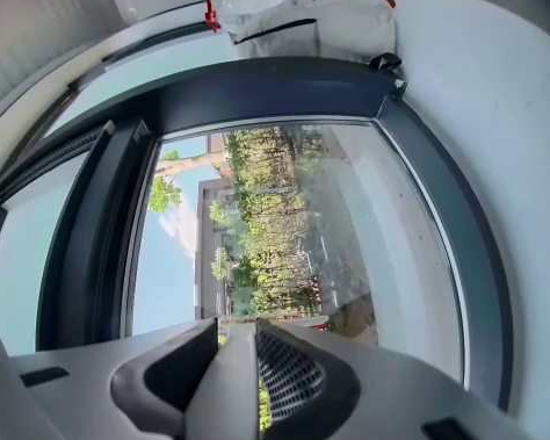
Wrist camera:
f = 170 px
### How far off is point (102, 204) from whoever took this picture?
~17.8 cm

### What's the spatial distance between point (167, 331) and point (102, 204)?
~23.7 cm

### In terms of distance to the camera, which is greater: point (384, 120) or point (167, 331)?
Point (384, 120)

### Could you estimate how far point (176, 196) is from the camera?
~33.0 cm

